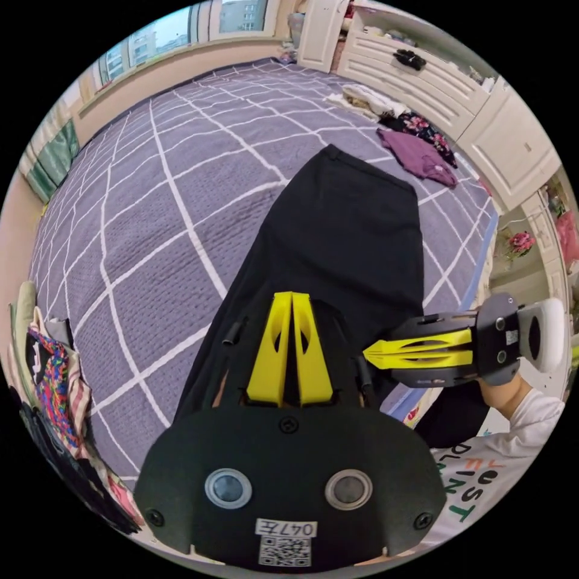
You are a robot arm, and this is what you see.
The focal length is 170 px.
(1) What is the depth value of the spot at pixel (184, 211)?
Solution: Roughly 266 millimeters.
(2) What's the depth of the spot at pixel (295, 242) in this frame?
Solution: Close to 259 millimeters.
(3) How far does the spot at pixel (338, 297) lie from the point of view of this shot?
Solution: That's 249 millimeters.
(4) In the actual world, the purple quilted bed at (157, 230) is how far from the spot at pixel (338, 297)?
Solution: About 354 millimeters apart.
